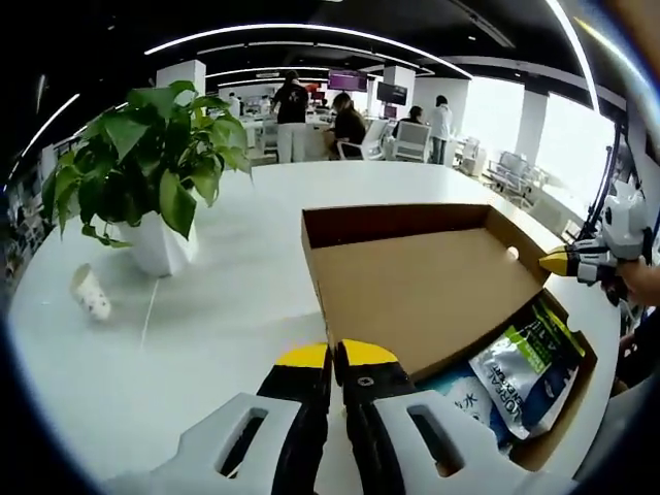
What is the depth value of the spot at pixel x=378, y=105?
around 336.9cm
Compute the depth of the spot at pixel x=470, y=173 in camera coordinates.
around 374.1cm
From the camera's point of view, how much farther is the spot at pixel x=519, y=299 than the spot at pixel x=324, y=352?
around 8.6cm
